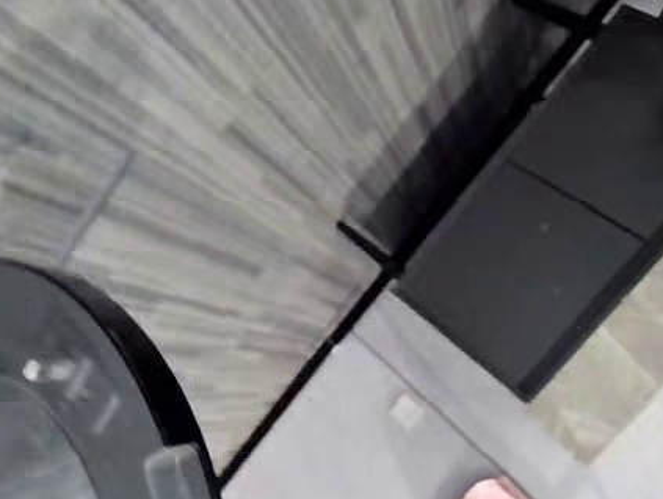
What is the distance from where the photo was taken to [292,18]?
2.499ft

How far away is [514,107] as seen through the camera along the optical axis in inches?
59.16

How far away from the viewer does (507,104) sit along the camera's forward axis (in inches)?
58.63

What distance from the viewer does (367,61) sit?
946 mm

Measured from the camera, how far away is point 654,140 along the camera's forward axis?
0.801 m

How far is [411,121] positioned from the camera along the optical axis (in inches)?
44.52

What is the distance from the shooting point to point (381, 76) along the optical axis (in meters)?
0.991

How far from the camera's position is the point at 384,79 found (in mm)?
1005

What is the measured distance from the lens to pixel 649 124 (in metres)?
0.813
